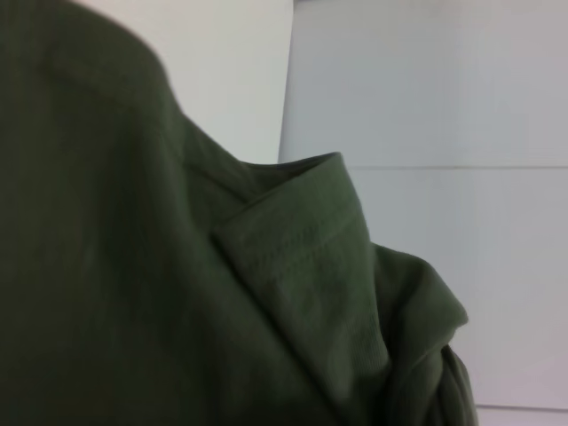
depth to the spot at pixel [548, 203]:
0.83 metres
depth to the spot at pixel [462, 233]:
0.84 metres
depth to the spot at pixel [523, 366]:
0.75 metres
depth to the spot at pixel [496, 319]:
0.78 metres
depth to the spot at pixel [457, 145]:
0.90 metres
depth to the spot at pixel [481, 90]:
0.93 metres
